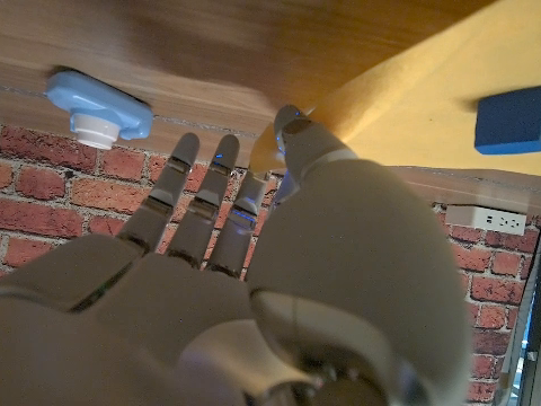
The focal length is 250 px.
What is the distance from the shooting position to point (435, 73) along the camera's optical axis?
144 mm

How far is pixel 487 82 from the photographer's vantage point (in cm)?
14.7

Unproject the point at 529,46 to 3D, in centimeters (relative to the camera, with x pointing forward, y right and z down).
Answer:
(12.0, 10.5, -5.9)

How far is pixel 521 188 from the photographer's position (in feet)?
1.29

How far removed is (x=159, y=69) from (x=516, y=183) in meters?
0.44

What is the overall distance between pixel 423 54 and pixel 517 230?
73.9 centimetres

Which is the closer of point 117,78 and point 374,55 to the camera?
point 374,55

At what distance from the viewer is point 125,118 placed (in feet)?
0.71

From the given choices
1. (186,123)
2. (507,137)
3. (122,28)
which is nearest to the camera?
(122,28)

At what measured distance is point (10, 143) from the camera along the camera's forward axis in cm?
44.9

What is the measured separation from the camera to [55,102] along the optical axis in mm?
196

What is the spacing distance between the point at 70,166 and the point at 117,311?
1.907 feet

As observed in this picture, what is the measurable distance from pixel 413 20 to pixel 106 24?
0.15 m

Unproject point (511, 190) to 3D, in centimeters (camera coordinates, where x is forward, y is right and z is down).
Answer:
(40.9, 34.4, -1.6)

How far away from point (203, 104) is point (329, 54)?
0.12 meters

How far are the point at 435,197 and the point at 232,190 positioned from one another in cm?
44.4

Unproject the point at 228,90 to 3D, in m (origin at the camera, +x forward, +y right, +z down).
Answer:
(0.190, -0.033, -0.078)

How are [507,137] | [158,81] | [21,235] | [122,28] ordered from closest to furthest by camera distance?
[122,28]
[507,137]
[158,81]
[21,235]

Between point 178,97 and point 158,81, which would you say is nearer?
point 158,81

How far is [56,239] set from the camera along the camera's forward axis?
0.47 meters

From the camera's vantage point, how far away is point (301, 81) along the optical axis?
16.5 centimetres

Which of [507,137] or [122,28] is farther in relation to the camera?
[507,137]

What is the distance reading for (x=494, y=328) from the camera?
2.534 ft
